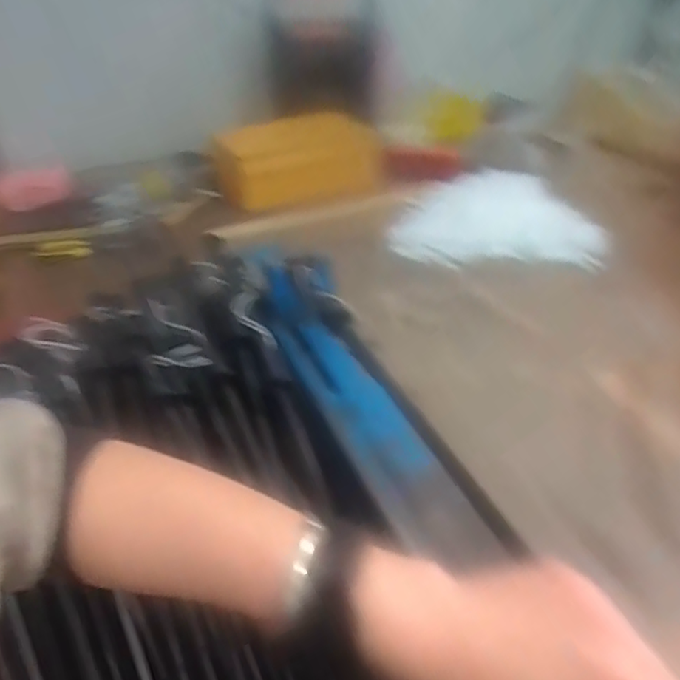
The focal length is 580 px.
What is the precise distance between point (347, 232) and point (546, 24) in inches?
38.53

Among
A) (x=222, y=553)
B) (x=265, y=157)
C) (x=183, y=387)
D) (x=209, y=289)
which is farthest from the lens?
(x=265, y=157)

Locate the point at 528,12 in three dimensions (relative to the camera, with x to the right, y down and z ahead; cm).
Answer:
(49.7, -86.4, 153.2)

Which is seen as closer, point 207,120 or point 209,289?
point 209,289

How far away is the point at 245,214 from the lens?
105.5 cm

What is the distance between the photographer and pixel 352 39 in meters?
1.236

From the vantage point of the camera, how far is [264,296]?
59.7cm

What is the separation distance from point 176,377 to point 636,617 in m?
0.449

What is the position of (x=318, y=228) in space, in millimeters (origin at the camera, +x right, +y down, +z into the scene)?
(-39, -206, 1073)

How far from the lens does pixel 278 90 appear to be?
3.641 ft

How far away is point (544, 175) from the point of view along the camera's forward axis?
1.028 meters

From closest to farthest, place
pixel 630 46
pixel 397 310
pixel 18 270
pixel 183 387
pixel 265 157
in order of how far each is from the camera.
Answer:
1. pixel 183 387
2. pixel 397 310
3. pixel 265 157
4. pixel 18 270
5. pixel 630 46

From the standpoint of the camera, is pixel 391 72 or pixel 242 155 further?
pixel 391 72

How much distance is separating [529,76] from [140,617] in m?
1.722

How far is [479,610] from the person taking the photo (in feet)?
0.862

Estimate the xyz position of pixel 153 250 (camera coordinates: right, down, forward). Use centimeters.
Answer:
(-34.3, -16.4, 106.5)

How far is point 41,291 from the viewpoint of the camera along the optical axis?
1138 millimetres

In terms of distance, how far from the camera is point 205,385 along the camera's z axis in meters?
0.508

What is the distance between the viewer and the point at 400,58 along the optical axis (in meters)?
1.381

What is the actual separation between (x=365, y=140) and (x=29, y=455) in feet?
2.988

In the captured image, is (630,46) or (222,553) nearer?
(222,553)

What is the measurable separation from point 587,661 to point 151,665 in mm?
237

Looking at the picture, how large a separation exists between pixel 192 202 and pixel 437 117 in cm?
49.9
